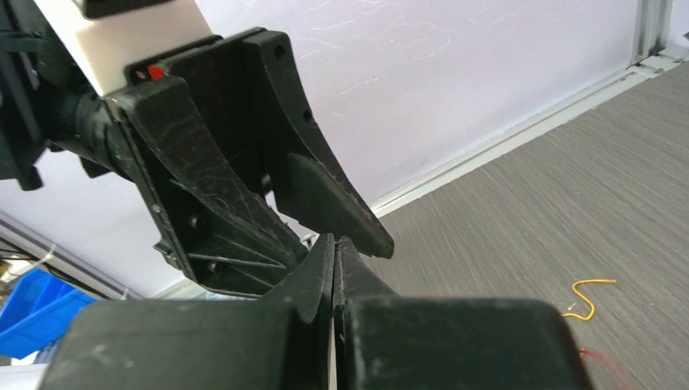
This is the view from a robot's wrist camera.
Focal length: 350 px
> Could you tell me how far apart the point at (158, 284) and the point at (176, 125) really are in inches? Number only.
26.3
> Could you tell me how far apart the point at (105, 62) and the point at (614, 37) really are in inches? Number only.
28.2
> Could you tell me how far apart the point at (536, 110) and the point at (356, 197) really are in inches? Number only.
22.8
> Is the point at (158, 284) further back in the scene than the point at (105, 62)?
yes
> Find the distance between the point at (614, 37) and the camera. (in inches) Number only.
22.1
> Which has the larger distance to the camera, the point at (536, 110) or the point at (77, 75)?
point at (536, 110)
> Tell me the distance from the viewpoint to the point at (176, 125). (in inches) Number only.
4.8
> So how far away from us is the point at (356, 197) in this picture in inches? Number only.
6.8
